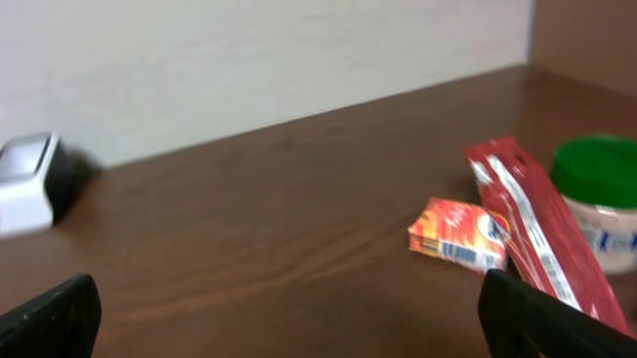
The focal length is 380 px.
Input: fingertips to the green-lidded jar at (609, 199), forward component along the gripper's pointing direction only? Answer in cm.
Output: 14.7 cm
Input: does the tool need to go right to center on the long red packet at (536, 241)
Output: Yes
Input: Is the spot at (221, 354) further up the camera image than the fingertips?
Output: No
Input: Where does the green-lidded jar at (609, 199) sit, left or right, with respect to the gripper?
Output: Right
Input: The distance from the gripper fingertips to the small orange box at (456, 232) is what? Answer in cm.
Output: 24.9 cm
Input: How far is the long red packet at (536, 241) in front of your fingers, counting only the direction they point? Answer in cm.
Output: 15.0 cm
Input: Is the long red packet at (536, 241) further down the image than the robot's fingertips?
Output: No
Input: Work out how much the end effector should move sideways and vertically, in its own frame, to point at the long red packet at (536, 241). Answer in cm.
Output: Right 17.9 cm, down 8.6 cm
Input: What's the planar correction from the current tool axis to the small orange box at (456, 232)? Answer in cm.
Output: Right 13.7 cm, down 9.9 cm
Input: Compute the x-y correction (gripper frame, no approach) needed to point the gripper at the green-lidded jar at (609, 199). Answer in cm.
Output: Right 21.5 cm, down 5.0 cm
